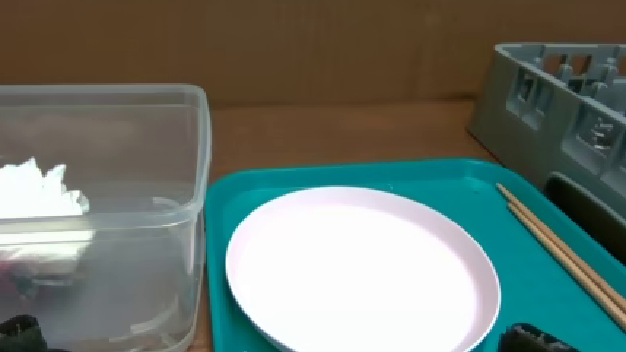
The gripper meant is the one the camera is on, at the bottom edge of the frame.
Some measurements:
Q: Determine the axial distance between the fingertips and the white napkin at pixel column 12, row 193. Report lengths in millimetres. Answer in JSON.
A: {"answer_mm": 217}
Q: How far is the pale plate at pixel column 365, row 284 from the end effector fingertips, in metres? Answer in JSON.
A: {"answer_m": 0.25}
